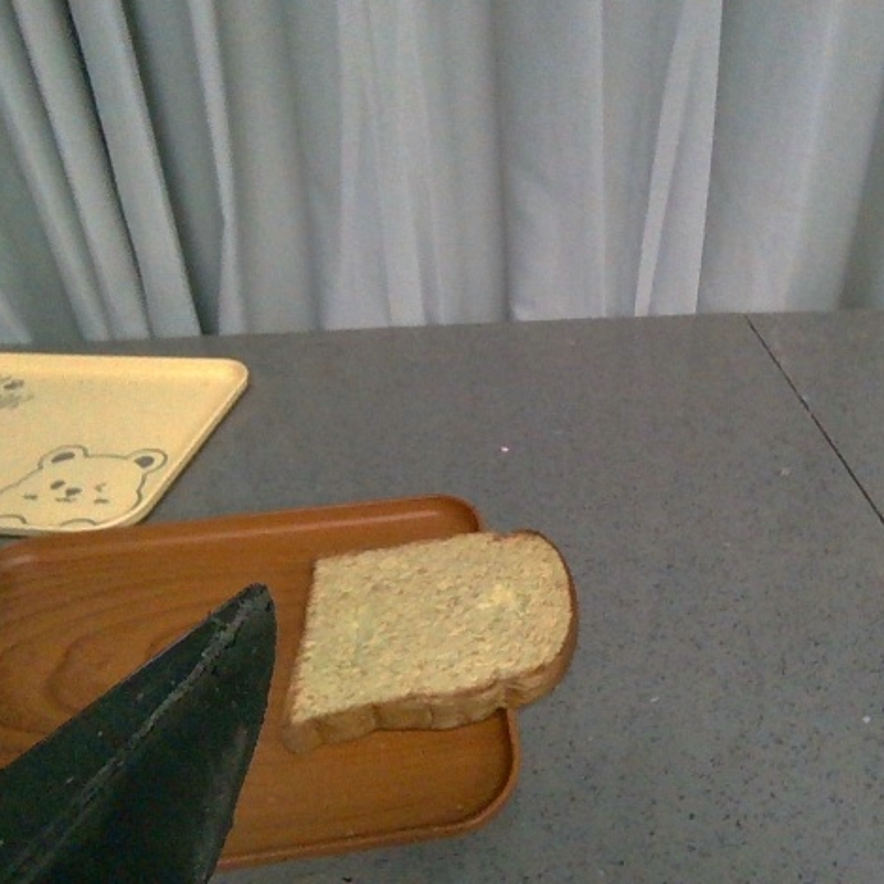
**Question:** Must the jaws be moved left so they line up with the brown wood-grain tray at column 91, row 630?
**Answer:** Yes

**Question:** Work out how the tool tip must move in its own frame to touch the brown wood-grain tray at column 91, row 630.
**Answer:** 9.6 inches left; 8.8 inches down; 8.8 inches forward

